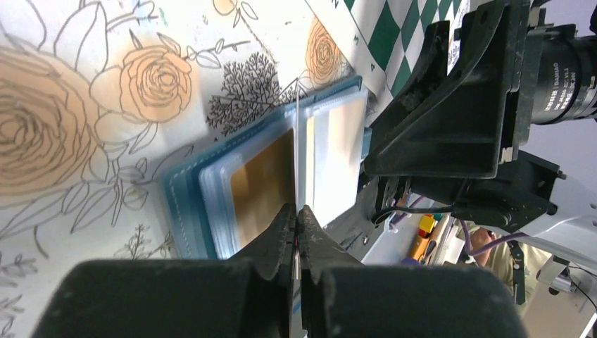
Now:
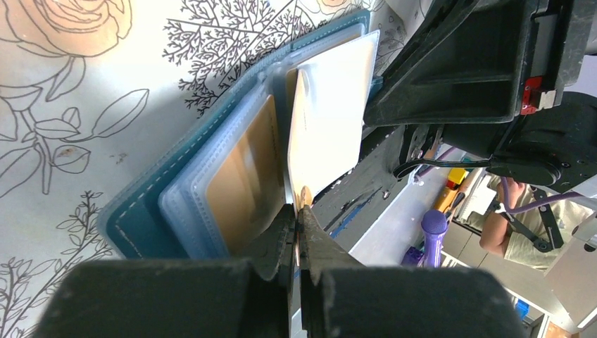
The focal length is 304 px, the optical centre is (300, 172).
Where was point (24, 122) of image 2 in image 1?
[112, 168]
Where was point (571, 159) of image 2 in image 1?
[518, 204]
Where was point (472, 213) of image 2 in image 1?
[445, 262]
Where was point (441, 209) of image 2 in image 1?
[415, 257]
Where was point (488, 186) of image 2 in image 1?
[457, 236]
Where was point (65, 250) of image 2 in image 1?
hidden
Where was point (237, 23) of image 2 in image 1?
[256, 98]
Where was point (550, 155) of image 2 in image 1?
[500, 199]
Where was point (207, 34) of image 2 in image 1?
[236, 105]
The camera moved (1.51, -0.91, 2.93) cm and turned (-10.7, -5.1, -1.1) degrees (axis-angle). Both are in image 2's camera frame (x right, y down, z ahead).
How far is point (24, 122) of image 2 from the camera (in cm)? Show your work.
Same point in image 1: (112, 168)
Lens distortion: small
With the camera's turn undone = (112, 168) rotated by (10.7, 5.1, 1.1) degrees = (145, 109)
Parallax in x = 145 - 24 = 121 px
Pixels from centre = 145 - 300 = -155 px
Depth = (focal length · move right - pixels from centre · move ahead) / parallax = (304 · 1.51 - (-155) · 2.93) / 121 = (459.04 - (-454.15)) / 121 = 913.19 / 121 = 7.5 cm
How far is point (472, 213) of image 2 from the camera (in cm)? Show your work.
Same point in image 1: (445, 262)
Lens distortion: small
With the camera's turn undone = (445, 262) rotated by (10.7, 5.1, 1.1) degrees = (472, 209)
Parallax in y = 209 - 213 = -4 px, too small to triangulate
Depth ≈ 134.5 cm
